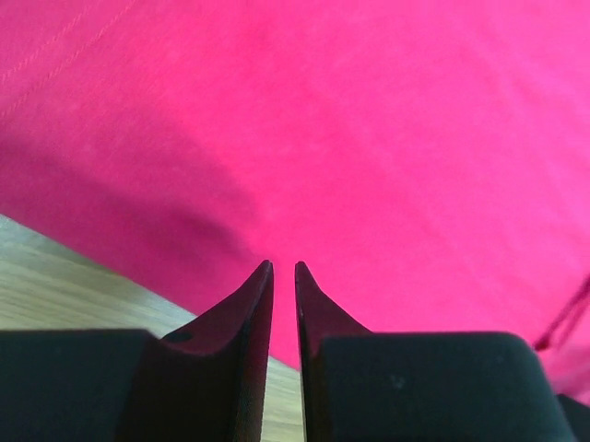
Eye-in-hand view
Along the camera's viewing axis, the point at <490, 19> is 21 cm out.
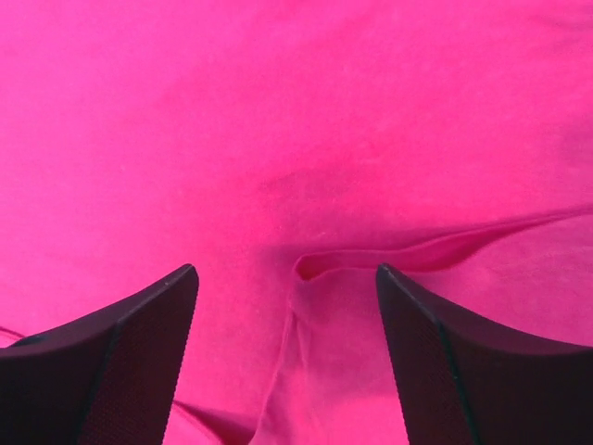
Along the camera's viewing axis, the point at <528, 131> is 16 cm out.
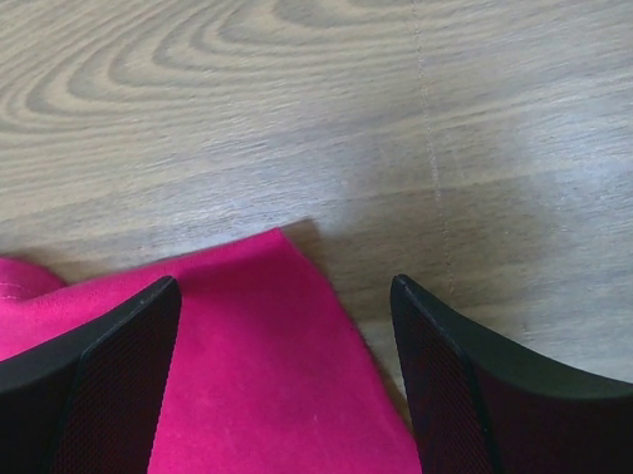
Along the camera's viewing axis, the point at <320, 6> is 15 cm out.
